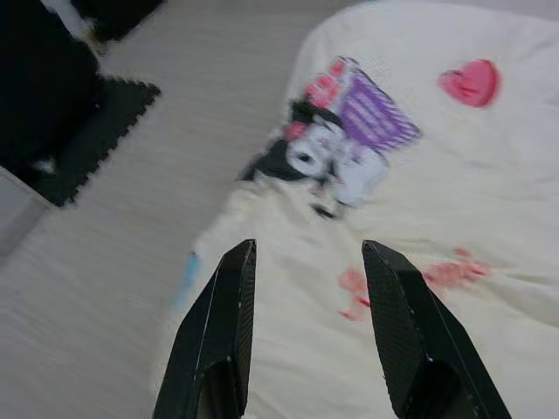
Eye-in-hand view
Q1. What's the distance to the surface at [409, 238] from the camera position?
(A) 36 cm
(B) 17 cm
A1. (A) 36 cm

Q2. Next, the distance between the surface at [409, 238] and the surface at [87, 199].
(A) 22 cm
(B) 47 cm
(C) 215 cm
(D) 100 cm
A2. (D) 100 cm

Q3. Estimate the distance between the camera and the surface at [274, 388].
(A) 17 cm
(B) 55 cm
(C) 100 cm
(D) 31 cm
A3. (D) 31 cm

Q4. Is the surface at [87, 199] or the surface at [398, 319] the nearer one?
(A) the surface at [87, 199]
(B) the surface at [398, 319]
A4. (B) the surface at [398, 319]

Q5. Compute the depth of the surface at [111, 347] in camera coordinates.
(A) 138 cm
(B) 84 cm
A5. (B) 84 cm

